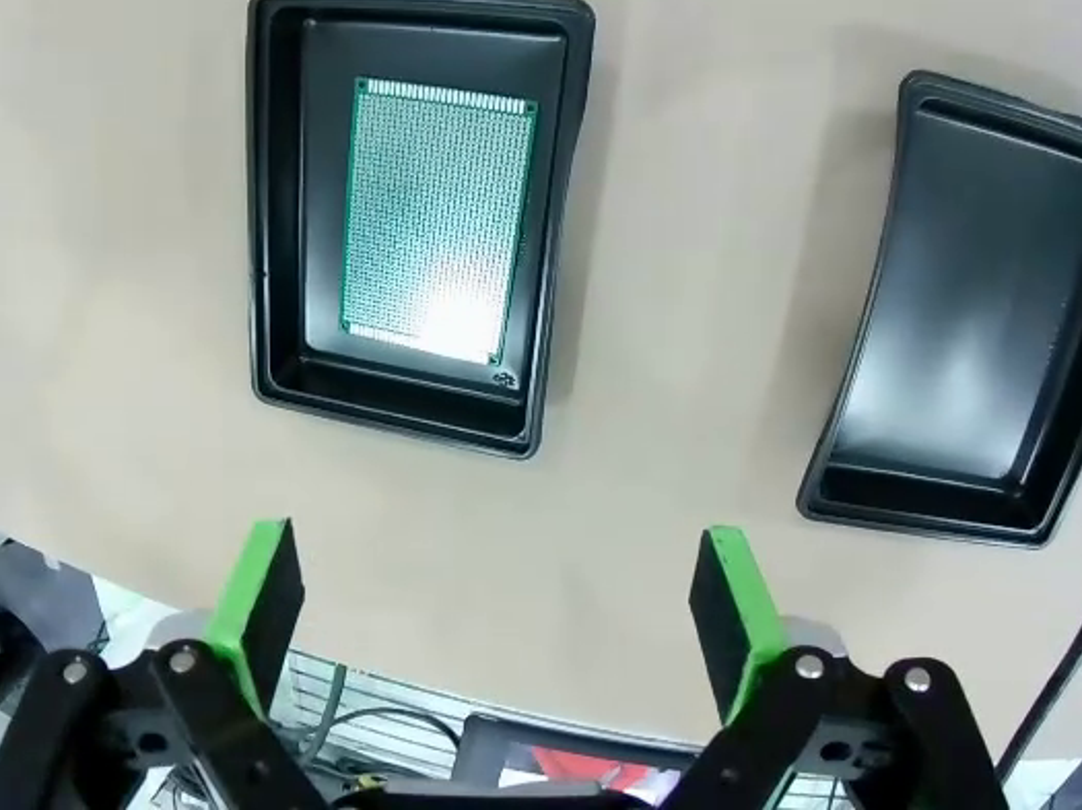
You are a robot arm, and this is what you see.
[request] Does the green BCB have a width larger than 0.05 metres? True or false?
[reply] true
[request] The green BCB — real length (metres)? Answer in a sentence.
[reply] In real life, the green BCB is about 0.118 metres long.
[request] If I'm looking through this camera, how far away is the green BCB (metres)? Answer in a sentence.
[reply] Seen from the camera, the green BCB lies at a depth of 0.318 metres.
